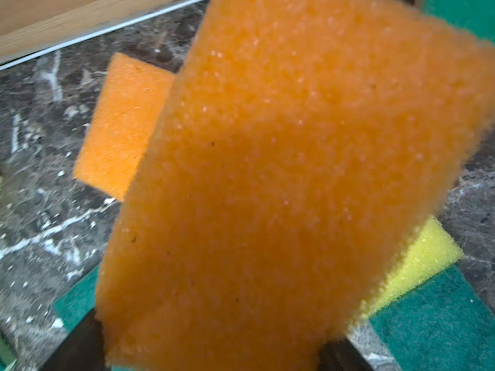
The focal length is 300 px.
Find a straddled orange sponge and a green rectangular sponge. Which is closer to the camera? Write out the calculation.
Straddled orange sponge: at (334, 103), depth ~ 6.8 cm
Green rectangular sponge: at (463, 363), depth ~ 19.9 cm
Depths: 6.8 < 19.9
Answer: straddled orange sponge
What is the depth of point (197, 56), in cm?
7.3
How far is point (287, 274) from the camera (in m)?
0.073
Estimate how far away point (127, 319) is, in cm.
8.1
